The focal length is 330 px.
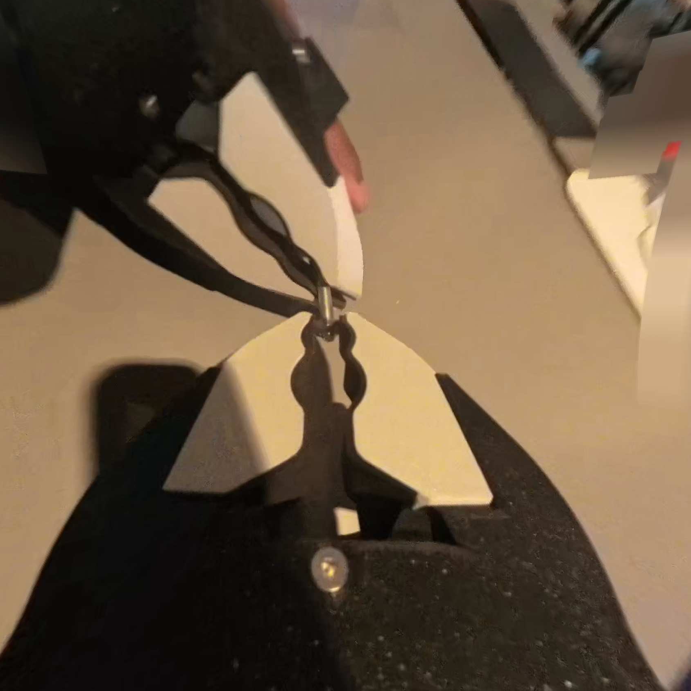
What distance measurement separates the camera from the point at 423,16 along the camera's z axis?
358 mm

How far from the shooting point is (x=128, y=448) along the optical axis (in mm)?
68

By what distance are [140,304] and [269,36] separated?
4.96 inches

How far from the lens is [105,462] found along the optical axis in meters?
0.134

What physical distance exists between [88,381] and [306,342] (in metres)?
0.106

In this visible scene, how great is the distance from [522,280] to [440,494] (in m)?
0.239

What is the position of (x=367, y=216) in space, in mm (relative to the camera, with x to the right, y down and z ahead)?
(14, -90, 229)

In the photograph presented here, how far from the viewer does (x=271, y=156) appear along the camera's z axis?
10.9 cm

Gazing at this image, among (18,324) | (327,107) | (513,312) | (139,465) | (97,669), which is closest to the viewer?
(97,669)

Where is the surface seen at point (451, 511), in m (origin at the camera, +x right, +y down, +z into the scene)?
(0.019, 0.030, 0.062)

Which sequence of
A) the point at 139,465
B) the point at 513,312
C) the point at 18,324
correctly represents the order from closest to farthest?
the point at 139,465 < the point at 18,324 < the point at 513,312

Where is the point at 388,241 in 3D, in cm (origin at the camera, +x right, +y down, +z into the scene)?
(2.9, -7.3, 22.8)

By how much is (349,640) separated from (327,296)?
11.6cm

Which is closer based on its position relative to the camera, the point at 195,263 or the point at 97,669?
the point at 97,669

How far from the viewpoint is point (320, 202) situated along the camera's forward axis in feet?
0.389

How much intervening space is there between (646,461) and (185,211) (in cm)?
31.2

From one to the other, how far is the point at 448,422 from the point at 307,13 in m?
0.387

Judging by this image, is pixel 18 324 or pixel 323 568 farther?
pixel 18 324

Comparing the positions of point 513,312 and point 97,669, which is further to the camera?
point 513,312

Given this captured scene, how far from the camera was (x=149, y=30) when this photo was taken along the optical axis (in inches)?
3.40

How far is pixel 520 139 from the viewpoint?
0.331 metres

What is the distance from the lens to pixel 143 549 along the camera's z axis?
0.174ft

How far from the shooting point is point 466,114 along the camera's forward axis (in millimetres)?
316
